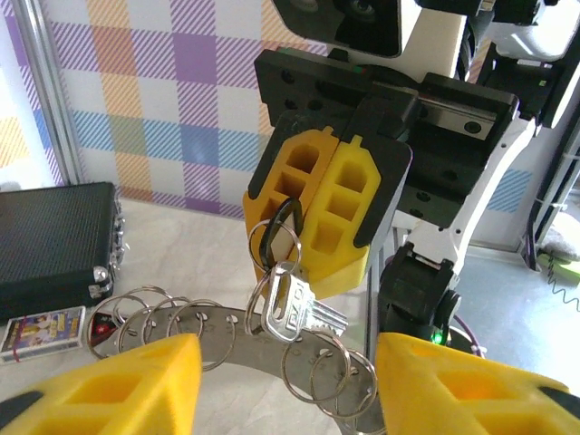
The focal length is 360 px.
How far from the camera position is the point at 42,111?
77.8 cm

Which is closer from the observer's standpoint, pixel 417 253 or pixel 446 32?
pixel 446 32

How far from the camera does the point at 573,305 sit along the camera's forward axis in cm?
57.7

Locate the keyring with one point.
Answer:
(226, 333)

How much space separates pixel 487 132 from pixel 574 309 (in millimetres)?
614

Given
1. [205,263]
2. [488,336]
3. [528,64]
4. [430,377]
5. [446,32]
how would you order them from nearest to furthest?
[430,377] < [446,32] < [528,64] < [488,336] < [205,263]

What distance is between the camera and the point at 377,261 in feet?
2.142

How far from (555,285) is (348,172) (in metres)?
0.676

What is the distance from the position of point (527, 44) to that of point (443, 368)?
1.175 ft

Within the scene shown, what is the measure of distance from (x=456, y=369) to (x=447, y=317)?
36.5 centimetres

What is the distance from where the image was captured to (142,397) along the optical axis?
6.3 centimetres

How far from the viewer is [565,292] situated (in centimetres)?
60.0

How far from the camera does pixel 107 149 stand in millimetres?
839

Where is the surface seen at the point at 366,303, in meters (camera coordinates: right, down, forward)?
(0.129, 0.133, 0.560)

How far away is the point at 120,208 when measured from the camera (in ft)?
2.263

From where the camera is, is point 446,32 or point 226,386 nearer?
point 446,32

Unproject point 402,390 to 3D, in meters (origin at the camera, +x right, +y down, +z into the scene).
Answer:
(0.025, 0.037, 0.076)

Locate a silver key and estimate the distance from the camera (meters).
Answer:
(297, 310), 0.121 meters

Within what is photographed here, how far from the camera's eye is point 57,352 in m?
0.443
